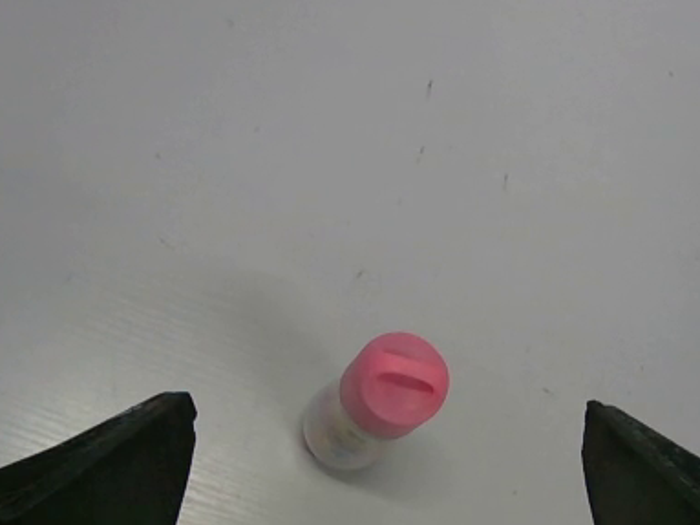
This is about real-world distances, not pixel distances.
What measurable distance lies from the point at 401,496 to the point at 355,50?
305 millimetres

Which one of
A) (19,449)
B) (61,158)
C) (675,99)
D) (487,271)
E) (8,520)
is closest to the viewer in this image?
(8,520)

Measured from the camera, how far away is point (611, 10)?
603mm

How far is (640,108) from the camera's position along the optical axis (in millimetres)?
566

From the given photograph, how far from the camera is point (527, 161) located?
516 mm

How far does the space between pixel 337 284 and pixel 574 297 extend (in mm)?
165

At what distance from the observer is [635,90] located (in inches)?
22.51

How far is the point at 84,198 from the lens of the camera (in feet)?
1.402

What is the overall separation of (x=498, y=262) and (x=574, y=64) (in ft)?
0.640

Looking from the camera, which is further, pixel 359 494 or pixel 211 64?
pixel 211 64

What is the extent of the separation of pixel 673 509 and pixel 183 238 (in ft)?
1.220

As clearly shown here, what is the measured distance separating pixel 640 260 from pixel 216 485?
331mm

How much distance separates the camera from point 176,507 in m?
0.142

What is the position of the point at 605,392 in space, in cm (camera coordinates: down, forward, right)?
(8.5, 45.5, 16.9)

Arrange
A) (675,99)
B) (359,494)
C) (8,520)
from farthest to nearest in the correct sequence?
1. (675,99)
2. (359,494)
3. (8,520)

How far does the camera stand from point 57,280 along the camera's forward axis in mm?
404

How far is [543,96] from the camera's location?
1.787 ft

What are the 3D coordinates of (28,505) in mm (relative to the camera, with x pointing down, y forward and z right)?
(30, 89, -39)

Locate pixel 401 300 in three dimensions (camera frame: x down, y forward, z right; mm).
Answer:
(24, 447, 32)

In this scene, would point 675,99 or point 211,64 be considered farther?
point 675,99

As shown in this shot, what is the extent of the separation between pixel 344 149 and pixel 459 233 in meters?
0.093

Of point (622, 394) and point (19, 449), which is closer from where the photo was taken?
point (19, 449)

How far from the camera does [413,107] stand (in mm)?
510
